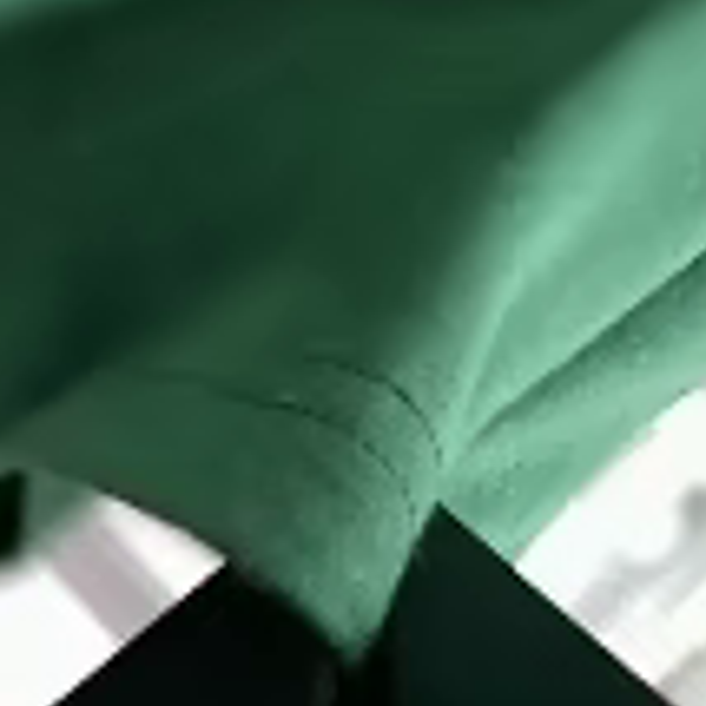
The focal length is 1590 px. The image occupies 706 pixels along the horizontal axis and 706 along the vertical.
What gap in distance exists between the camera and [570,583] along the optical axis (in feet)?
1.781

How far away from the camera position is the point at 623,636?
60.5 cm

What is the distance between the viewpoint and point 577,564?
538mm

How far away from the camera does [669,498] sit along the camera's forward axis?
57.9 cm

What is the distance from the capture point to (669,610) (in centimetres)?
61.9

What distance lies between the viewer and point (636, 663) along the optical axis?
2.001 ft

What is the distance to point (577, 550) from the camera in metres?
0.532

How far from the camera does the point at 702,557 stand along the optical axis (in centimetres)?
63.7

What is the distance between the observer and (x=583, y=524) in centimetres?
52.7
